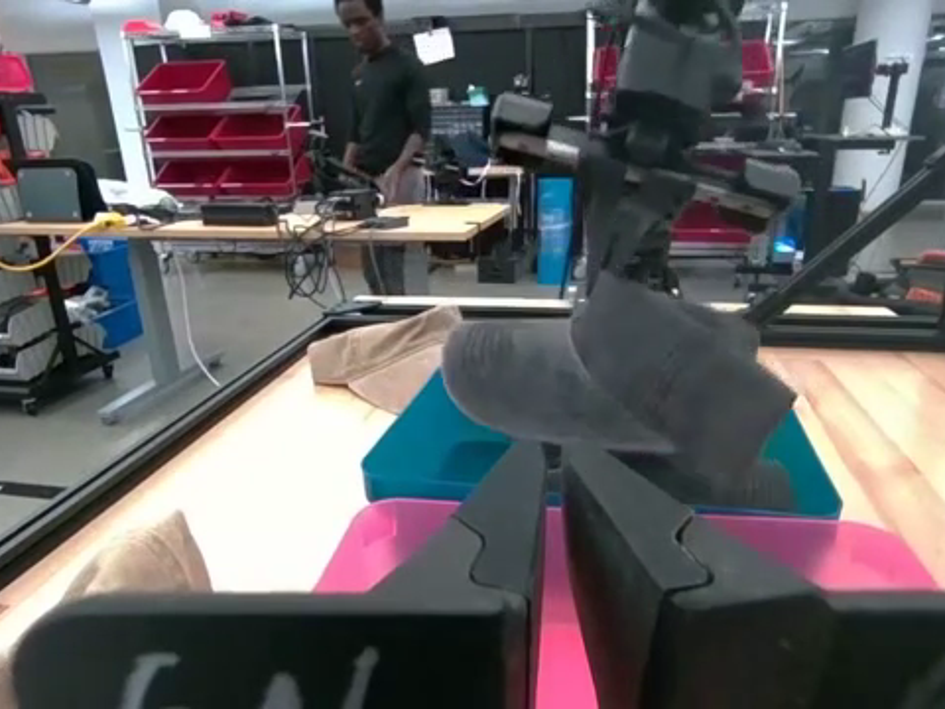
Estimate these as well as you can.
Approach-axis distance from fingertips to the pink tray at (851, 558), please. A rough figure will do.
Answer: About 15 centimeters
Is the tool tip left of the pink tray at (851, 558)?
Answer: Yes
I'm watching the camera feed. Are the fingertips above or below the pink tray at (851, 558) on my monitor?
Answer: Above
